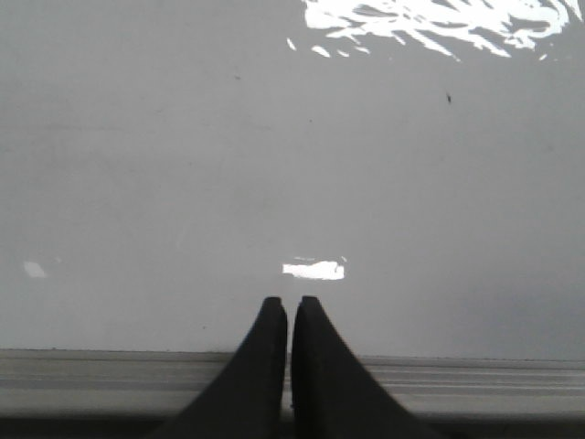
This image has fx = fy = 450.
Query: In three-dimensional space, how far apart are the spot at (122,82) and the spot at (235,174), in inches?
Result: about 1.9 in
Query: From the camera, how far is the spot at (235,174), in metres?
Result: about 0.151 m
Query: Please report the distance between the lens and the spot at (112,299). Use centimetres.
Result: about 14.5 cm
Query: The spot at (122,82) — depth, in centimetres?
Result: about 15.0 cm
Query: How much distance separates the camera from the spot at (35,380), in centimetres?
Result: about 13.7 cm
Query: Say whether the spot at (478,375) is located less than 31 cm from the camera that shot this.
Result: yes
